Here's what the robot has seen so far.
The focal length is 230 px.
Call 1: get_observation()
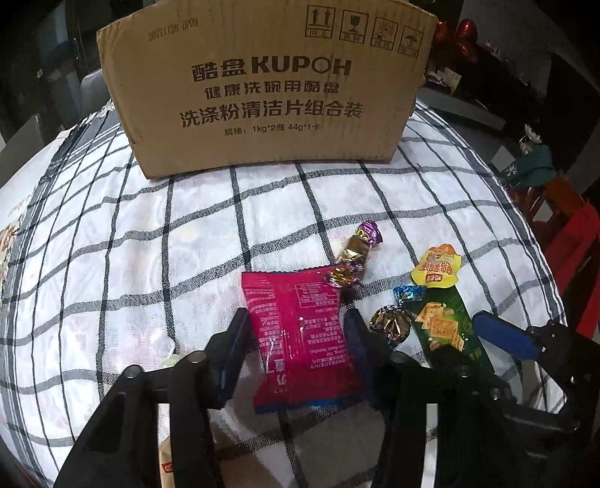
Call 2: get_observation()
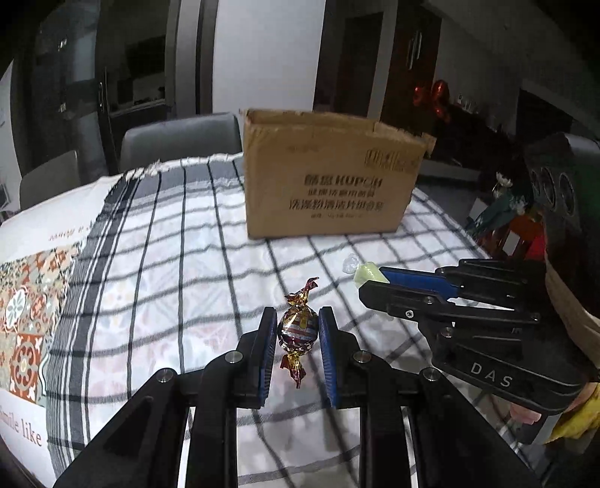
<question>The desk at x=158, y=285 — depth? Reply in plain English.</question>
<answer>About 235 millimeters.</answer>
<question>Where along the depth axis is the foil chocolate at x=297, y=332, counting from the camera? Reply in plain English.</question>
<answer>110 millimeters from the camera.</answer>
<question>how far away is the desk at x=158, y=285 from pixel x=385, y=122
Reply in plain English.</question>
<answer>Straight line: 2648 millimeters.</answer>
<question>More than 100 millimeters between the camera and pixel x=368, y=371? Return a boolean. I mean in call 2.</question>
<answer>false</answer>
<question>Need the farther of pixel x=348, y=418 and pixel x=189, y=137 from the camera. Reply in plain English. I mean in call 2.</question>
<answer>Pixel x=189, y=137 is further.</answer>
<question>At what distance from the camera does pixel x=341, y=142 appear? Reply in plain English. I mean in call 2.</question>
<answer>Looks like 229 millimeters.</answer>
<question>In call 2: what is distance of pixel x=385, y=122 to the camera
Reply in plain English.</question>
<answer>It's 2101 millimeters away.</answer>
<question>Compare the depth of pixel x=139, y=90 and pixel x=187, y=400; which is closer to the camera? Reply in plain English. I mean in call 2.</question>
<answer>Pixel x=187, y=400 sits closer.</answer>
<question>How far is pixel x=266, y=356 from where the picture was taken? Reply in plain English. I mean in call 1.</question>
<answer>The depth is 96 millimeters.</answer>
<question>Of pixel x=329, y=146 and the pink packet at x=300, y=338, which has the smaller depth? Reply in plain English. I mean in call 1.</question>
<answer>It's the pink packet at x=300, y=338.</answer>
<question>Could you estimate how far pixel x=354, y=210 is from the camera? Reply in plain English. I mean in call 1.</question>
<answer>Maybe 169 millimeters.</answer>
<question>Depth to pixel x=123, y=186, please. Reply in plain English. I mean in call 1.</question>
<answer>Pixel x=123, y=186 sits about 174 millimeters away.</answer>
